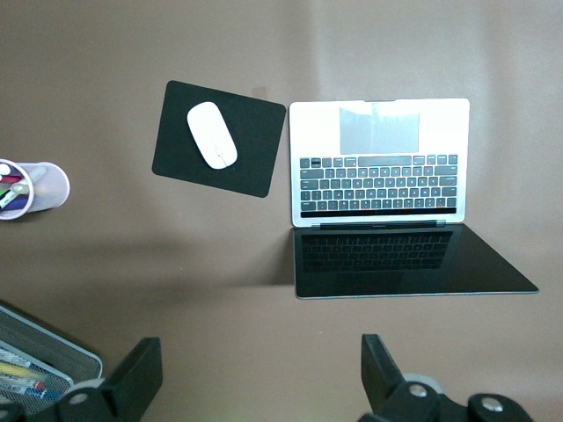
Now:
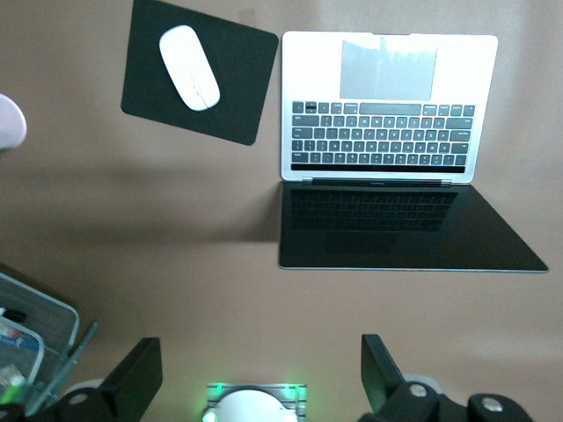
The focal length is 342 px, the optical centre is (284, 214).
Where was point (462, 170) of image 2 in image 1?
[454, 210]
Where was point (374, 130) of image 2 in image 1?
[372, 179]
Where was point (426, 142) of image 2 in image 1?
[419, 188]
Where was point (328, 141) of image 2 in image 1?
[332, 190]
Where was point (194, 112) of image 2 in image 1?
[215, 171]
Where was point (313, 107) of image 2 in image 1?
[318, 162]
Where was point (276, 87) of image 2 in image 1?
[285, 147]
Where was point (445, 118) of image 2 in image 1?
[433, 166]
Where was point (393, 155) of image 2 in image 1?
[391, 200]
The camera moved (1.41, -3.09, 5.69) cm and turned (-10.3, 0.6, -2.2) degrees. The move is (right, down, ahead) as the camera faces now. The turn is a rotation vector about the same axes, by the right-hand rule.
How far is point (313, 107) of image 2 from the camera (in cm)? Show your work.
Match in image 1: (318, 162)
Lens distortion: small
Corrected for the turn = (318, 162) rotated by (10.3, -0.6, 2.2) degrees = (319, 98)
Shift in y = 98 - 107 = -9 px, too small to triangulate
Depth ≈ 50.4 cm
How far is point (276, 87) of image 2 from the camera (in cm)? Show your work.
Match in image 1: (285, 147)
Lens distortion: small
Corrected for the turn = (285, 147) rotated by (10.3, -0.6, 2.2) degrees = (285, 80)
Shift in x = 285 - 276 = 9 px, too small to triangulate
Depth ≈ 50.2 cm
